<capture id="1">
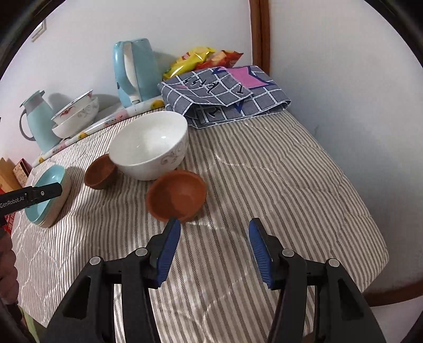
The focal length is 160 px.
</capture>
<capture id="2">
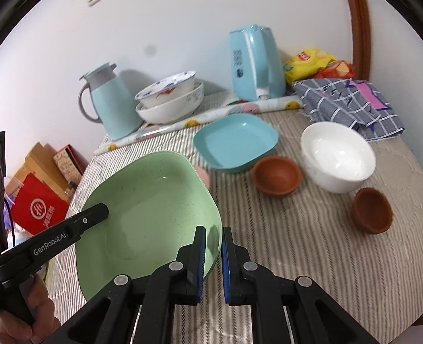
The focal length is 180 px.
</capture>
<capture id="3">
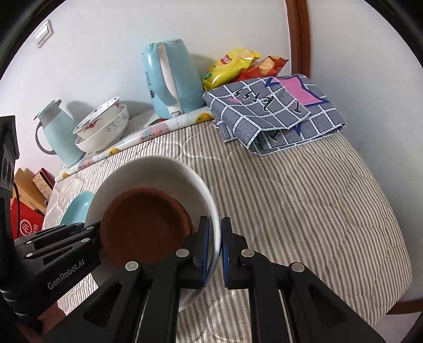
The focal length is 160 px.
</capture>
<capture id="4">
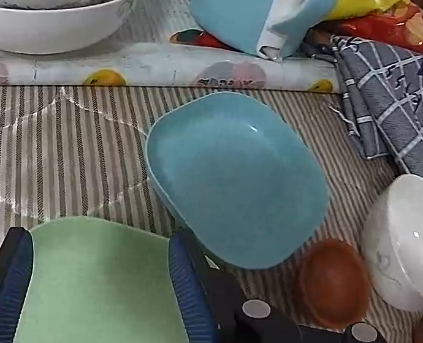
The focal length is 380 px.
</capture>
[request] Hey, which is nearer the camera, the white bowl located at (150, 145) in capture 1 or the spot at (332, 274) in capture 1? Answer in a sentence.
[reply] The spot at (332, 274) in capture 1 is nearer the lens.
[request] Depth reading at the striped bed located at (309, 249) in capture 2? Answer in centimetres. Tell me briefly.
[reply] Maybe 18.1 cm.
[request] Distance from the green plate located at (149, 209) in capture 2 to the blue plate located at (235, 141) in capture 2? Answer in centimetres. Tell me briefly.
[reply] ~22.1 cm
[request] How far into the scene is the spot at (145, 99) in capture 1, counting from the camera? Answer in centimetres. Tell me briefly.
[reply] Looks like 38.3 cm.
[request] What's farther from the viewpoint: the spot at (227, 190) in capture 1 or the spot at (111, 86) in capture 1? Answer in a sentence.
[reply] The spot at (111, 86) in capture 1 lies farther out.
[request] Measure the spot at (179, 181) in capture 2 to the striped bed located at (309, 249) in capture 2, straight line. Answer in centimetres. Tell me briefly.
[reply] About 17.7 cm, straight-line.
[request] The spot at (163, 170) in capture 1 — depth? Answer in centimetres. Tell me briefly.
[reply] Looks like 19.8 cm.
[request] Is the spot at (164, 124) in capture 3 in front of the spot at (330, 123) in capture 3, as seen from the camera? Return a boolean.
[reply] False
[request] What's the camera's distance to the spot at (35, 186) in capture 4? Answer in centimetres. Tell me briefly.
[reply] About 24.8 cm.
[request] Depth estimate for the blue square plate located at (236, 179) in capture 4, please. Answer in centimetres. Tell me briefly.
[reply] Depth: 31.2 cm.
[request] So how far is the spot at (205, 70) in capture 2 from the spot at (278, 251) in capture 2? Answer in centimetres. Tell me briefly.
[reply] Looks like 53.1 cm.
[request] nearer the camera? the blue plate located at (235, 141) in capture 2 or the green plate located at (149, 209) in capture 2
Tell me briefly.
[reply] Going with the green plate.
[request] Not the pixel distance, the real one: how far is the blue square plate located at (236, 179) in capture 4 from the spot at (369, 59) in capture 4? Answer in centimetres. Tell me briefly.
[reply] 22.4 cm or so.
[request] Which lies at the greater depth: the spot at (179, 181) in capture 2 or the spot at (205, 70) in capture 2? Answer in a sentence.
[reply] The spot at (205, 70) in capture 2 is more distant.
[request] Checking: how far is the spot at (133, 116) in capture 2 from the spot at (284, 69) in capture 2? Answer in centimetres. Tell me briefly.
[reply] 46.5 cm
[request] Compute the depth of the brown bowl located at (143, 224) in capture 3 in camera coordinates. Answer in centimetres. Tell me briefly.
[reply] Looks like 11.5 cm.
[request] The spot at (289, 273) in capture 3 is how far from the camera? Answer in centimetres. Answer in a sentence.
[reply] Its depth is about 6.2 cm.
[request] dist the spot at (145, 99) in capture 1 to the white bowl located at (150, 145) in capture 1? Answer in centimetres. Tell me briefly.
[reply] About 22.8 cm.
